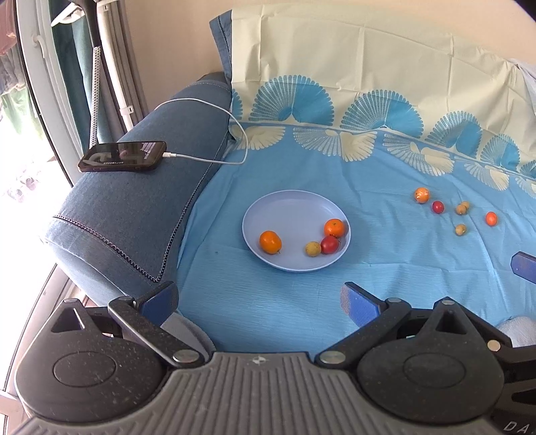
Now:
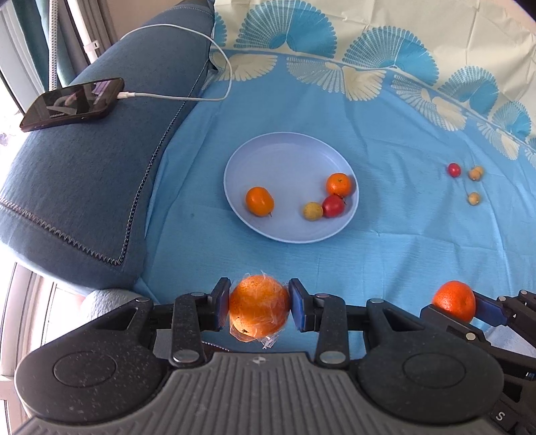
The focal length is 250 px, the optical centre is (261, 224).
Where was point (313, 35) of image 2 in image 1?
[314, 106]
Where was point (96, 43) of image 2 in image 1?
[131, 108]
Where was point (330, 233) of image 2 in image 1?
[327, 264]
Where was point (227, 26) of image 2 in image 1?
[243, 101]
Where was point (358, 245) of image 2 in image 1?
[353, 274]
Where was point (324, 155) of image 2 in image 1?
[323, 207]
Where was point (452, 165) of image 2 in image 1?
[436, 203]
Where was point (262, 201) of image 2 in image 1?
[272, 241]
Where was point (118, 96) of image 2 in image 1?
[163, 155]
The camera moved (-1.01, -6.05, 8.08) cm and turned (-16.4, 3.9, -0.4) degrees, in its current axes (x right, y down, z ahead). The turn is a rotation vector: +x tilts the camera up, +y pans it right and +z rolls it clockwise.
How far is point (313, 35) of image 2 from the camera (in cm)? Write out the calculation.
Same point in image 1: (314, 106)
Lens distortion: too large to triangulate
Depth ≈ 49.1 cm
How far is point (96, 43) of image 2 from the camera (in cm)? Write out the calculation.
Same point in image 1: (131, 108)
Lens distortion: too large to triangulate
Depth ≈ 46.9 cm
